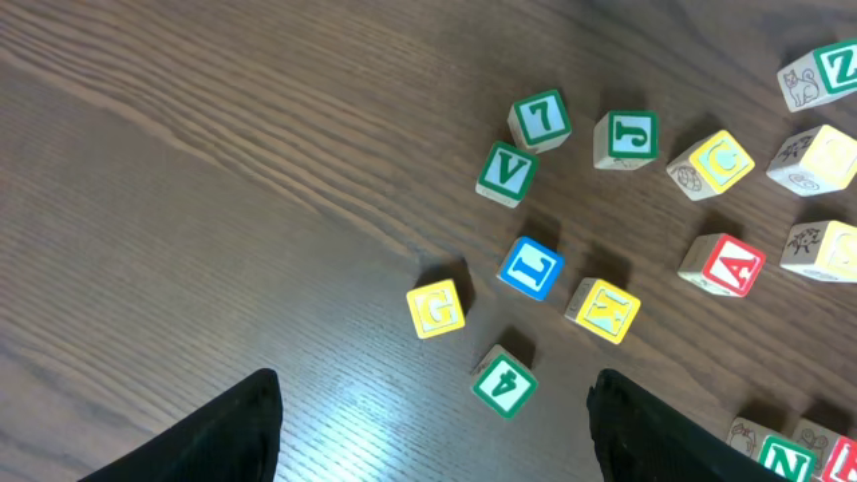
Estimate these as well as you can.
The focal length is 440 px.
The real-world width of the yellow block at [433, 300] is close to 30 mm.
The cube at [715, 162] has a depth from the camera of 262 mm.
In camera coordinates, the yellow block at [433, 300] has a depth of 268 mm.
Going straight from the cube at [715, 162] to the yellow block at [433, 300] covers 191 mm.
